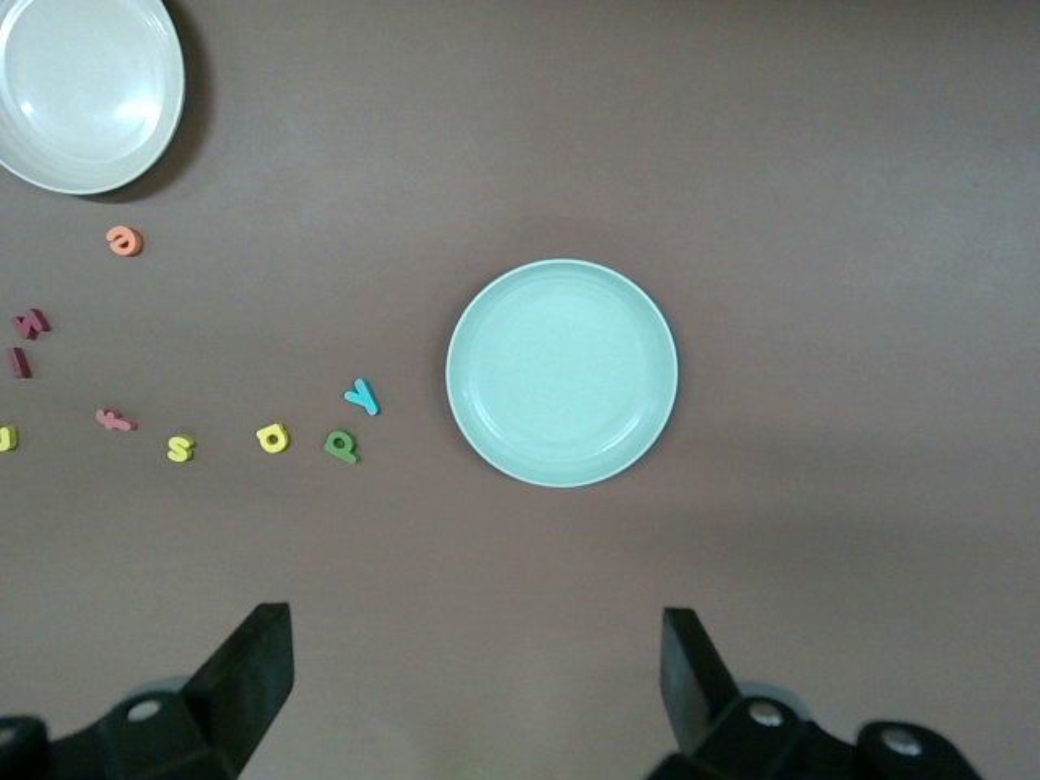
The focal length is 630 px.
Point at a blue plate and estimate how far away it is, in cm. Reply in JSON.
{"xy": [561, 372], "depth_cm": 56.2}
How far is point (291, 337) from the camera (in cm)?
57.2
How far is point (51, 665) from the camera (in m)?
0.65
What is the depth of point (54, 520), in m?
0.62
